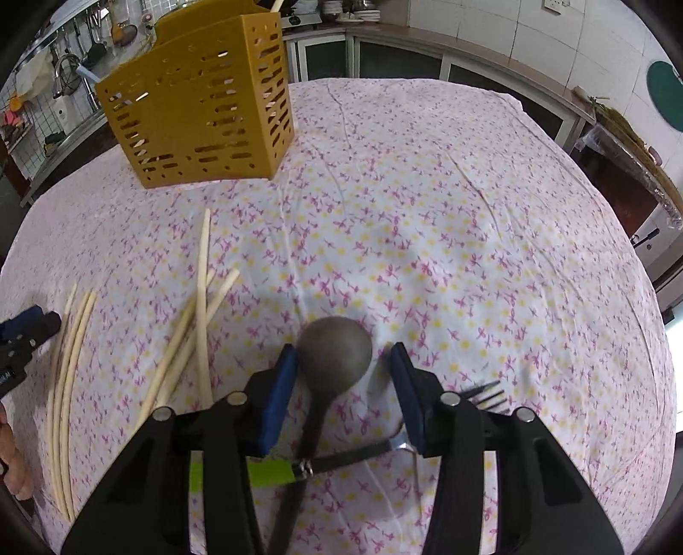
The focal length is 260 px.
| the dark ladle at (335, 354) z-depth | 11.3 cm |
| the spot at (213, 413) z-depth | 6.2 cm |
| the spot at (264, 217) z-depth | 16.7 cm |
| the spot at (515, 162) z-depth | 20.1 cm |
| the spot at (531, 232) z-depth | 15.6 cm |
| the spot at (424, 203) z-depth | 16.9 cm |
